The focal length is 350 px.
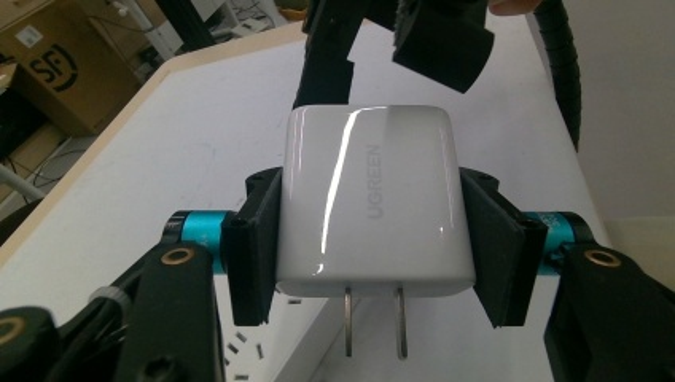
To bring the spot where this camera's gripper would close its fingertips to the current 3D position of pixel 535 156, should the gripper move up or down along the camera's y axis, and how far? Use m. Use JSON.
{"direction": "up", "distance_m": 0.030}

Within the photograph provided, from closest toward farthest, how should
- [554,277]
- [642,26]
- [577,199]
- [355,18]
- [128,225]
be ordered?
[355,18]
[554,277]
[577,199]
[128,225]
[642,26]

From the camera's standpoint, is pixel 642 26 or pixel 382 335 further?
pixel 642 26

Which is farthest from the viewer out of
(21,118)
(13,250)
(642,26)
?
(21,118)

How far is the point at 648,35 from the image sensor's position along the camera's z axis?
3.602ft

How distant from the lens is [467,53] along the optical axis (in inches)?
3.52

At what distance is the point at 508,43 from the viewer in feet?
1.044

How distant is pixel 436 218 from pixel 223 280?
0.161 m

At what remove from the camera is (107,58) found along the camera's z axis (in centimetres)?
224.3

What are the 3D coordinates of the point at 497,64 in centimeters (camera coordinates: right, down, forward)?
(14.1, -11.2, 30.4)

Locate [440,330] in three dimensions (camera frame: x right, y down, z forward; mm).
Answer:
(52, 71, 177)

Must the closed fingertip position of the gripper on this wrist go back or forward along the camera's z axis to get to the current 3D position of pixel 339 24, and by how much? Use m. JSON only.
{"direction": "forward", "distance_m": 0.023}

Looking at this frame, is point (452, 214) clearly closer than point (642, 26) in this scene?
Yes

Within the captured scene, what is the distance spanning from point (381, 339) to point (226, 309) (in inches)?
3.37

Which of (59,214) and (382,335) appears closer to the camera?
(382,335)

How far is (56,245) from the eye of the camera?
337 millimetres

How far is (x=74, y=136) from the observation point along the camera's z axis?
2238 millimetres

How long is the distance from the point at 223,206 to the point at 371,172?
23.6 cm

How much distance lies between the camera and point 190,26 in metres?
1.260

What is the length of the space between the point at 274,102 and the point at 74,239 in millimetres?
242

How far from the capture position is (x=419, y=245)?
0.248 feet

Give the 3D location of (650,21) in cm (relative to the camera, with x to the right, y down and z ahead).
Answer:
(103.2, -56.0, 113.7)

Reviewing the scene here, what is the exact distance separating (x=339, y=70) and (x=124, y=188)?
31.9 centimetres

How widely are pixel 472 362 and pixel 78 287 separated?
1.004 feet

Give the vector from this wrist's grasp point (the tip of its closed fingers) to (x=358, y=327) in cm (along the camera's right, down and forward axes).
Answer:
(0.2, 6.8, 7.7)

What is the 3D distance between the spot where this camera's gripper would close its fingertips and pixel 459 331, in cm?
10.2

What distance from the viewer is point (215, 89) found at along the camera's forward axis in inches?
17.84
